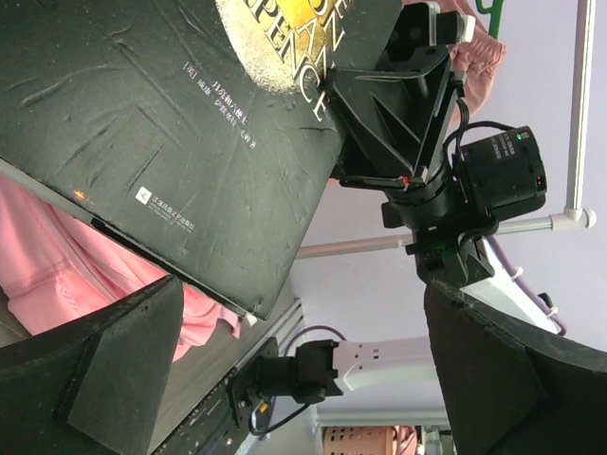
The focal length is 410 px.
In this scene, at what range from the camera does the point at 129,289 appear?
311 mm

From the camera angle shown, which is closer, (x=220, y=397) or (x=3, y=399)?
(x=3, y=399)

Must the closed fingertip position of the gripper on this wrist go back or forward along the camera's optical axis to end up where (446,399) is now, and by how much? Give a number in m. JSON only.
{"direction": "back", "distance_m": 0.029}

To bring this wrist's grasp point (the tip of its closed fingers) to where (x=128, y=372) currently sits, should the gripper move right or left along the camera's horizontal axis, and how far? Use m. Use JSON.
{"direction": "left", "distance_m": 0.043}

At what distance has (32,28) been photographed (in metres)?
0.10

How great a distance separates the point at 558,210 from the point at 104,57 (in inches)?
32.47

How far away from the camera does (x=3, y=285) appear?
28.4 centimetres

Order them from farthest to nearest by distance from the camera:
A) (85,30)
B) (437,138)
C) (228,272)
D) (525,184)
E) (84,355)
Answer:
(525,184), (437,138), (228,272), (85,30), (84,355)

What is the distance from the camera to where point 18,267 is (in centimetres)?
27.9

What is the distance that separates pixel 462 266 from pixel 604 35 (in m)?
0.70

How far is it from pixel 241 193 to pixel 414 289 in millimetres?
821

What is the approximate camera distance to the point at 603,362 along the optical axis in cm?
6.4

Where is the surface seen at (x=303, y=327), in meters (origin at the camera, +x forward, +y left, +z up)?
(0.972, 0.000, -0.238)

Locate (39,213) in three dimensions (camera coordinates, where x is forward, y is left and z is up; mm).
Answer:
(274, 177, 9)

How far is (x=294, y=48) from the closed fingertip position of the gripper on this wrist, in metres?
0.10

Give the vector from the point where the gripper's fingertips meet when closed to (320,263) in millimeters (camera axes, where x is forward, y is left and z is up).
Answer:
(817, -40, -67)

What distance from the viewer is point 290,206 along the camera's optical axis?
187 mm

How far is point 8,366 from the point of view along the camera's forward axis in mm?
65

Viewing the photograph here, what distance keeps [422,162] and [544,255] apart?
2.392ft

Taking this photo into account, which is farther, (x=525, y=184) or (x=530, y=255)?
(x=530, y=255)

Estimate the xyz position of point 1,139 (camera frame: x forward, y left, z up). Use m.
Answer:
(0.097, 0.071, 0.021)

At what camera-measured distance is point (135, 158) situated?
0.12 m

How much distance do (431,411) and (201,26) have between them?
994 mm

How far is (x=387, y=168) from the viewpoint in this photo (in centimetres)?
24.1

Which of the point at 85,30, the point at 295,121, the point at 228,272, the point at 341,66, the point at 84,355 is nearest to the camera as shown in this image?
the point at 84,355

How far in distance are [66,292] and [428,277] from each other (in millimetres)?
298

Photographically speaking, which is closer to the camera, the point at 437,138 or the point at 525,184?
the point at 437,138
